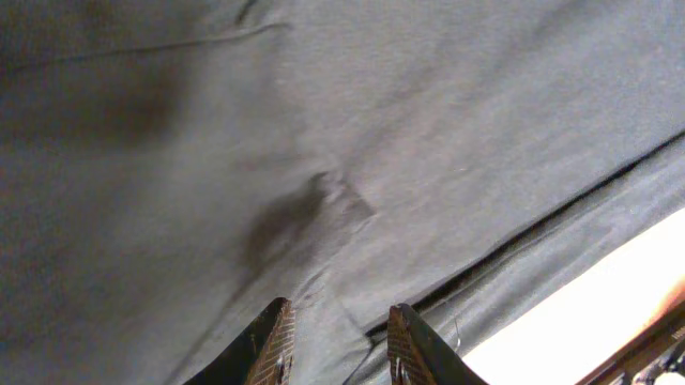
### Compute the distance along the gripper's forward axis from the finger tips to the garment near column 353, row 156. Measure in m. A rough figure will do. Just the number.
0.08

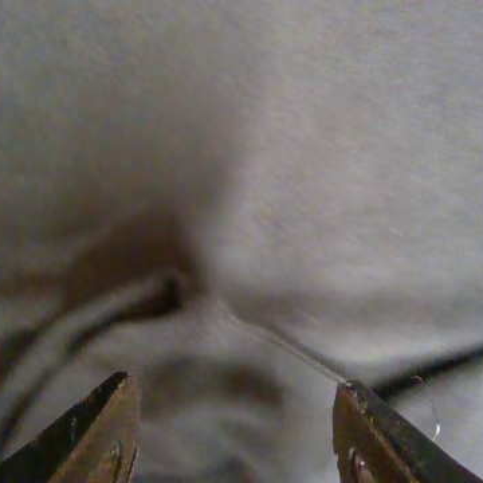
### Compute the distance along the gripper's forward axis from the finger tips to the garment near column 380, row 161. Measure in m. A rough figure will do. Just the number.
0.08

